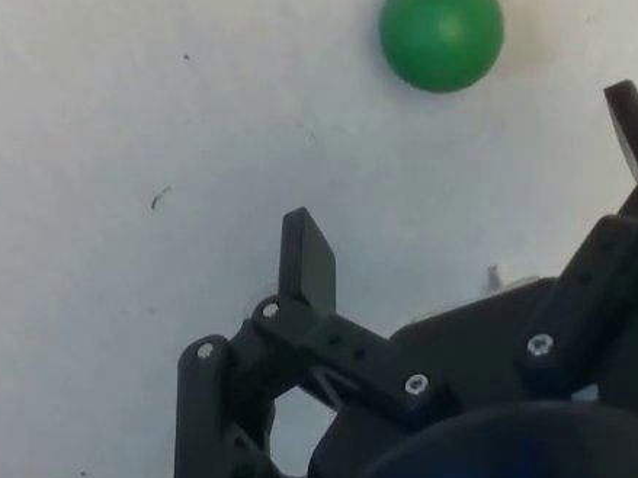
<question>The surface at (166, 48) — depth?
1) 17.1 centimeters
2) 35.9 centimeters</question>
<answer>2</answer>
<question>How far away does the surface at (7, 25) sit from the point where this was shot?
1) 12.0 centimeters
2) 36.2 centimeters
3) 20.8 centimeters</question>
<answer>2</answer>
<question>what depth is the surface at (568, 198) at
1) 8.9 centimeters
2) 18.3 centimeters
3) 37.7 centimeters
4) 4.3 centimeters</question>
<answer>3</answer>
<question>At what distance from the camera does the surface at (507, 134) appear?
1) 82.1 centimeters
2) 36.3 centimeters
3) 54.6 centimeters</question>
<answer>2</answer>
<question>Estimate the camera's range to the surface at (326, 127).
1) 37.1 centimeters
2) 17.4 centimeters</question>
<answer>1</answer>
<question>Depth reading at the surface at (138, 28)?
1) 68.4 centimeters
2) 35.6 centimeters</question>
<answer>2</answer>
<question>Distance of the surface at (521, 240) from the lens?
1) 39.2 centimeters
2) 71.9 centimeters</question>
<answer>1</answer>
